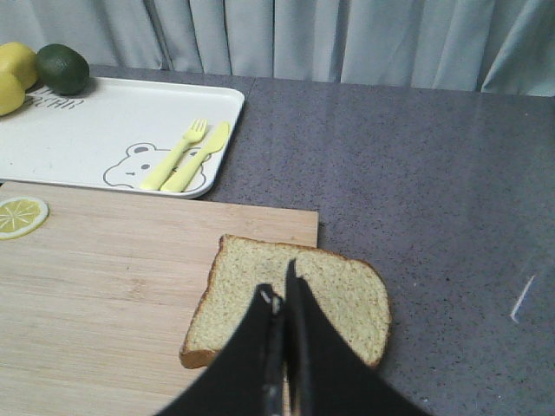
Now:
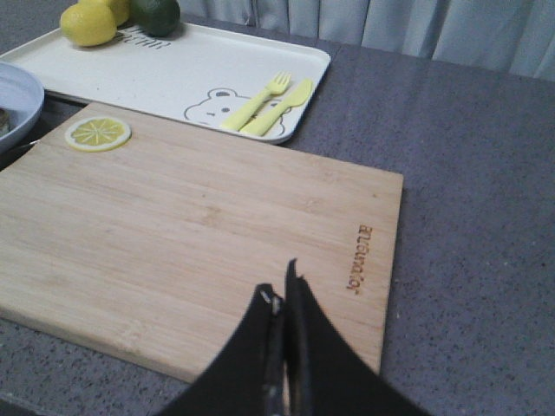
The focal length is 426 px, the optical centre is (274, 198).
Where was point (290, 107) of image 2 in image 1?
[210, 154]
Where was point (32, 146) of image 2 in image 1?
out of view
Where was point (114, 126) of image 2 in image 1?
[30, 206]
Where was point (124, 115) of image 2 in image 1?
[40, 191]
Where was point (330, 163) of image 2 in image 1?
[250, 211]
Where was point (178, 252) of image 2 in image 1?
[105, 336]
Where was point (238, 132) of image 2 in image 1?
[159, 190]
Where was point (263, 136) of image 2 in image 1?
[183, 191]
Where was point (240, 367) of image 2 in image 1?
on the gripper
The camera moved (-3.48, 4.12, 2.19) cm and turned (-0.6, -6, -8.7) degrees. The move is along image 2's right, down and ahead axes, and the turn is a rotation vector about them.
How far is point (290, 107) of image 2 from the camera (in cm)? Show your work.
Same point in image 1: (210, 154)
Lens distortion: small
With the camera's turn undone = (210, 154) rotated by (0.6, 6, 8.7) degrees = (262, 144)
Parallax in y = 144 - 107 = 37 px
Pixels from centre = 144 - 198 = -54 px
Depth = (focal length × move down - pixels from centre × move ahead) / parallax = (426 × 4.12 - (-54) × 2.19) / 37 = (1755.12 - (-118.26)) / 37 = 1873.38 / 37 = 50.6 cm
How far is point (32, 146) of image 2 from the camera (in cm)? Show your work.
Same point in image 1: out of view, so can't triangulate
Depth ≈ 40.0 cm
